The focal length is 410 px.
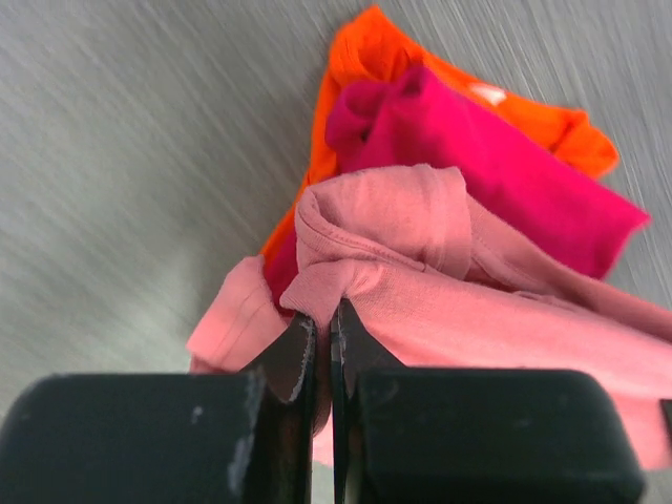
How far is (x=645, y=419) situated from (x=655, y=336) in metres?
0.04

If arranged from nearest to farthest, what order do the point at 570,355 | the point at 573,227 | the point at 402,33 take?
the point at 570,355, the point at 402,33, the point at 573,227

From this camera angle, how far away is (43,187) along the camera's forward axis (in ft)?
0.73

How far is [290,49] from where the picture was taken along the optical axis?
0.757ft

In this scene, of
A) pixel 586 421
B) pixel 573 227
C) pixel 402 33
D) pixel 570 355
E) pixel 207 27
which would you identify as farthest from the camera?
pixel 573 227

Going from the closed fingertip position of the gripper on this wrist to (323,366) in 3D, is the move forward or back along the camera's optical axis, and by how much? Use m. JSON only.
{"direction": "back", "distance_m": 0.060}

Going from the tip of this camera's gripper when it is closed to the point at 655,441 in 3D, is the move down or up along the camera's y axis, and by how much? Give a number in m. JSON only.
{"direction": "down", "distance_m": 0.081}

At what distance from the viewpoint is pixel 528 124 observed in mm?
285

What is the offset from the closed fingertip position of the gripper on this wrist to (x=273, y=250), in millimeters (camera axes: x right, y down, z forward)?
(-35, -21, 101)

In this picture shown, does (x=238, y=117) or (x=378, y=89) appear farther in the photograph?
(x=238, y=117)

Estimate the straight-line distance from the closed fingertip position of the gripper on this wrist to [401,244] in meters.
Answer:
0.04

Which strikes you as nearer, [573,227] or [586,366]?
[586,366]

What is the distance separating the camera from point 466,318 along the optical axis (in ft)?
0.55

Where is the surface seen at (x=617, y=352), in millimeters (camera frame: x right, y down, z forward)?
(135, 47, 196)

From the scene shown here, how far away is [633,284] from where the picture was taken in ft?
1.25

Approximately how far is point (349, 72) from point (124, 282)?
0.18m

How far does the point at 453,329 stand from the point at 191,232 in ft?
0.55

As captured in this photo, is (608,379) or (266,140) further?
(266,140)

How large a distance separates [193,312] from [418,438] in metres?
0.26

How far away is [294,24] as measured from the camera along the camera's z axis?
22.7cm

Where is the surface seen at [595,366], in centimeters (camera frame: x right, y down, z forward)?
(12.4, 5.4, 19.6)

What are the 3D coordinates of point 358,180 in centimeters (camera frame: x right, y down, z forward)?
(0.8, -2.9, 16.2)

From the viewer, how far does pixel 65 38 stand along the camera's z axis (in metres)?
0.20

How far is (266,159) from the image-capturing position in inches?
9.81

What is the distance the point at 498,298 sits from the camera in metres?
0.18

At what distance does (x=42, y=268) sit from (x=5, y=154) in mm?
65

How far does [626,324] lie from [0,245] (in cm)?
34.9
